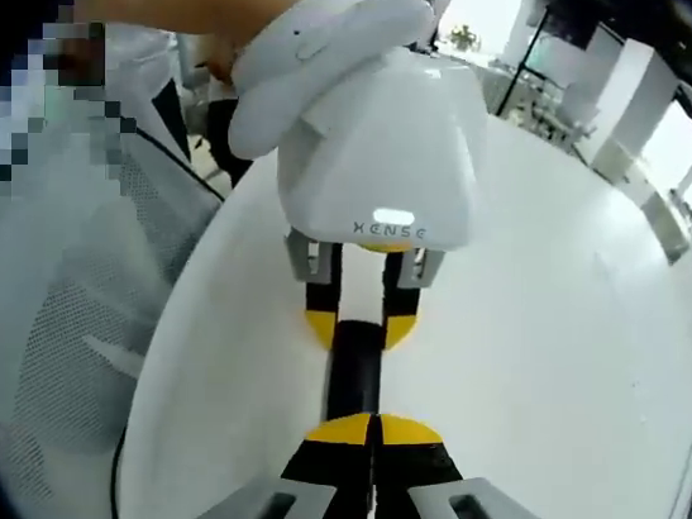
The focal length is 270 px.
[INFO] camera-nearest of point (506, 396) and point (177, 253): point (506, 396)
